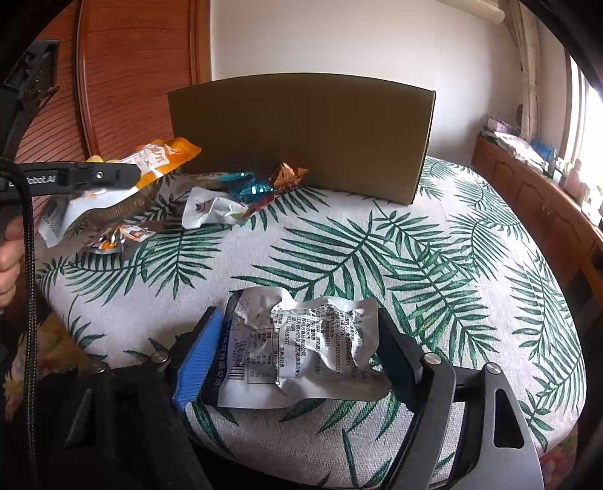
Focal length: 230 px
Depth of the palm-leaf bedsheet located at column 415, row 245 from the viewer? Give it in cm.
17.3 centimetres

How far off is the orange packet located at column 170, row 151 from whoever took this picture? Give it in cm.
17.5 centimetres

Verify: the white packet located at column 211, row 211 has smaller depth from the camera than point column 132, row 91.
Yes

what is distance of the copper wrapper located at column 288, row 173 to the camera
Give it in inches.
8.3 inches

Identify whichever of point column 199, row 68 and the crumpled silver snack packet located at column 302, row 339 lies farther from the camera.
Point column 199, row 68

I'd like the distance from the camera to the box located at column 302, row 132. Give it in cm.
20.7 centimetres

